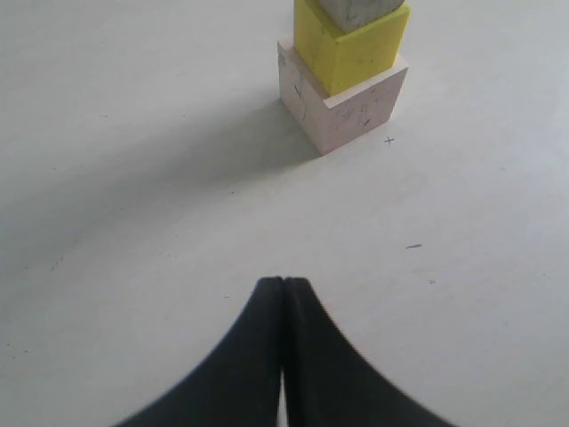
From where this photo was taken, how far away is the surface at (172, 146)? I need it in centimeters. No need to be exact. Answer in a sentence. The distance from the camera to the surface at (172, 146) is 42 cm.
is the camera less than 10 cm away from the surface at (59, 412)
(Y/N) N
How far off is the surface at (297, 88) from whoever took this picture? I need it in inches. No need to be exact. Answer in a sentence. Looking through the camera, the surface at (297, 88) is about 15 in away.
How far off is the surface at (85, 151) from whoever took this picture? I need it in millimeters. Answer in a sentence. Seen from the camera, the surface at (85, 151) lies at a depth of 422 mm.
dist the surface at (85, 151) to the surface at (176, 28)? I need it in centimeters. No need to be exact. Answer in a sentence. In the real scene, the surface at (85, 151) and the surface at (176, 28) are separated by 17 cm, point to point.
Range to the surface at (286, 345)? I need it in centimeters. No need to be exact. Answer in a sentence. From where the picture was taken, the surface at (286, 345) is about 10 cm away.
